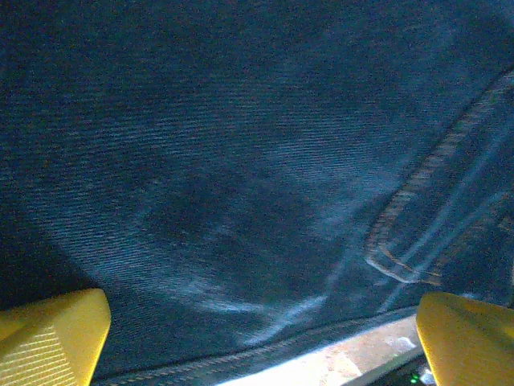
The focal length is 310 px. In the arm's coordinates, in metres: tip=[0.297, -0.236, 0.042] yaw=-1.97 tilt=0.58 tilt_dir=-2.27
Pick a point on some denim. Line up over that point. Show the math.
Denim: pixel (241, 161)
Spot straight below the gripper: (224, 255)
Gap right in the image ≈ 0.009 m
Gap up in the image ≈ 0.034 m
Image right, in the arm's axes = (cos(yaw), sin(yaw)) = (cos(-1.97), sin(-1.97)) = (-0.389, -0.921)
Image up, in the arm's axes = (-sin(yaw), cos(yaw)) = (0.921, -0.389)
Move = gap right × image right + gap up × image up = 0.009 × (-0.389, -0.921) + 0.034 × (0.921, -0.389) = (0.028, -0.022) m
Target = tip + move = (0.297, -0.236) + (0.028, -0.022) = (0.325, -0.258) m
Length of the move = √(0.028² + (-0.022)²) = 0.036 m
Lined up before moving (within 0.02 m)? 0.036 ≥ 0.02, so no
